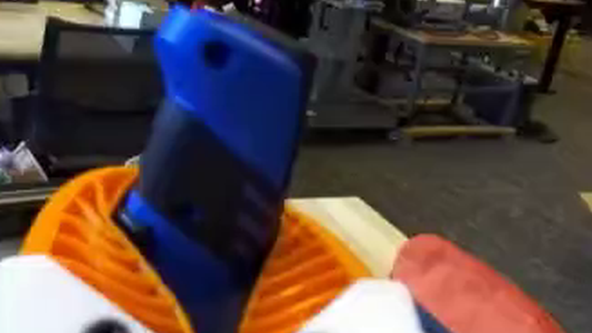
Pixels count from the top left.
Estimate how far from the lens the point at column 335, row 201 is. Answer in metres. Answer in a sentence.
The camera is 1.09 metres from the point at column 335, row 201.
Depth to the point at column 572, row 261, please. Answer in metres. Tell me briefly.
Close to 3.31 metres.
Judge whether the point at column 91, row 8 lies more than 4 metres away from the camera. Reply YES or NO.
NO
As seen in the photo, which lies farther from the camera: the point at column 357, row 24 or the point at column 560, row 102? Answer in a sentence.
The point at column 560, row 102 is further away.
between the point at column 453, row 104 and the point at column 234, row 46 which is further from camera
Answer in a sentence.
It would be the point at column 453, row 104.
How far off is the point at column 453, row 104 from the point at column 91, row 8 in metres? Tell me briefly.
Best guess: 2.90 metres.
